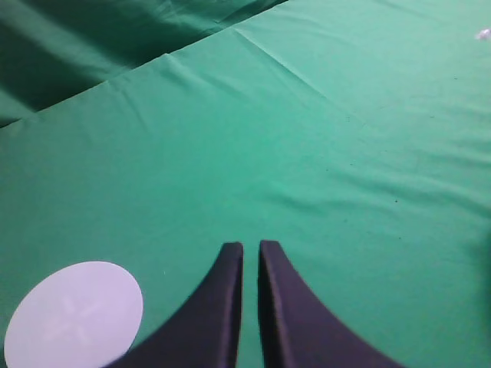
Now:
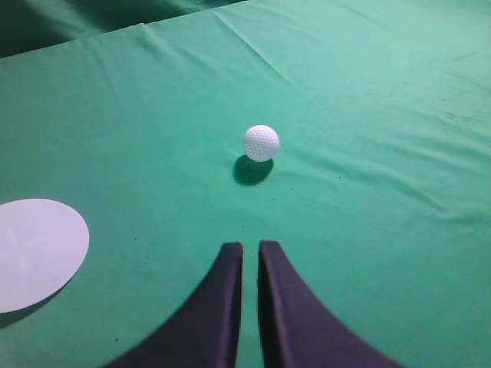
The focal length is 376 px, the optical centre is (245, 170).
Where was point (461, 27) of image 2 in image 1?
out of view
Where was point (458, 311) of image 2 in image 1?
out of view
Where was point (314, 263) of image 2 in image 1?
[382, 308]
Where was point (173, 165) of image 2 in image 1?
[216, 207]
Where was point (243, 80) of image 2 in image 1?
[275, 101]
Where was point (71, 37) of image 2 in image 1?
[100, 80]
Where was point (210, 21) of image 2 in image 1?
[233, 39]
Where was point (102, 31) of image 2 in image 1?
[129, 68]
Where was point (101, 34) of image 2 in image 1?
[128, 71]
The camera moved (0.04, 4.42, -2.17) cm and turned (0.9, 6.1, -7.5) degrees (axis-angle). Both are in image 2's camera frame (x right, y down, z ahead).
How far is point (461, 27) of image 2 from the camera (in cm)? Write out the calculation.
Same point in image 1: out of view, so can't triangulate
Depth by eye: about 62.9 cm
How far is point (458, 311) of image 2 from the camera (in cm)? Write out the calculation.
Same point in image 1: out of view, so can't triangulate
Depth by eye: about 29.6 cm
